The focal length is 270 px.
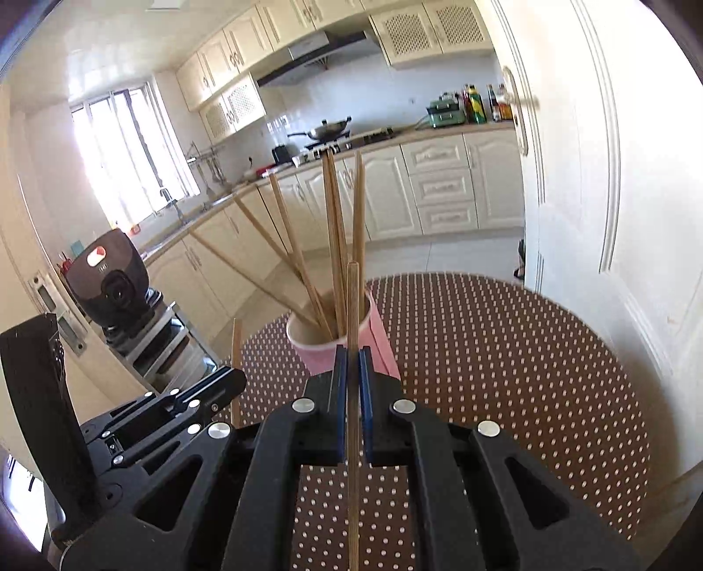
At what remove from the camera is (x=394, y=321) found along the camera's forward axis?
360 mm

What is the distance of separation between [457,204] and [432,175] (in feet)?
0.849

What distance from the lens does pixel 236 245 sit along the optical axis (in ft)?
5.991

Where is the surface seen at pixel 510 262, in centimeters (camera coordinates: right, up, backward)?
(94.3, 14.8, -140.9)

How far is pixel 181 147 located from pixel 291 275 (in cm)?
159.0

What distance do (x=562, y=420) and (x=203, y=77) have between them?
9.405 feet

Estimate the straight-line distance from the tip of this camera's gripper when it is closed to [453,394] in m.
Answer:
0.167

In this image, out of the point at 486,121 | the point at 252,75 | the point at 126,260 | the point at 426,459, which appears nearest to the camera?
the point at 426,459

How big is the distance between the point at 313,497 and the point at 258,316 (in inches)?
68.25

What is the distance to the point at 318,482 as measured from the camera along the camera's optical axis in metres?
0.205

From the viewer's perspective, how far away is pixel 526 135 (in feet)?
1.633

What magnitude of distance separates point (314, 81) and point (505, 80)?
1.925 metres

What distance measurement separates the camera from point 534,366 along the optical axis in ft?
0.751

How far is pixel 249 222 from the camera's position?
1.943 m

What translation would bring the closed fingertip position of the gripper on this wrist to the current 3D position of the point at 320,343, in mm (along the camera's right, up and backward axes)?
(-30, -17, -122)

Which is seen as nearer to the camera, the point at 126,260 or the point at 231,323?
the point at 126,260

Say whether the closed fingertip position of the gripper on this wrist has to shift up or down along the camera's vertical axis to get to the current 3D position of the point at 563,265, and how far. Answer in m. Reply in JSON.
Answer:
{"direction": "up", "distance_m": 0.087}

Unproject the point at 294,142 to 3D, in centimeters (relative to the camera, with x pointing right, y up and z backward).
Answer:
(-52.0, 131.9, -219.0)

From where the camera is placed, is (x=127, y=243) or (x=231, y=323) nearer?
(x=127, y=243)

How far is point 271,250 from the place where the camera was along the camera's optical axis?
217.2cm

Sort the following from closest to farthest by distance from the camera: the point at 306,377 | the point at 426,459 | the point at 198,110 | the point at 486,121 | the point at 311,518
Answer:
the point at 426,459, the point at 311,518, the point at 306,377, the point at 486,121, the point at 198,110

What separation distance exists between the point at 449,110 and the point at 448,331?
5.426 feet

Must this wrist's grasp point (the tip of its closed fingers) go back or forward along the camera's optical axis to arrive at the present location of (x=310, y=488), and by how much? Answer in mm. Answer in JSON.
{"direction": "forward", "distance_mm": 72}

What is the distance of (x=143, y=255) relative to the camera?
1.362 metres

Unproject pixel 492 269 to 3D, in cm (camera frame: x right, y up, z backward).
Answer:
(82.1, 10.5, -142.9)

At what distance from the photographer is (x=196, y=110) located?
1868 mm
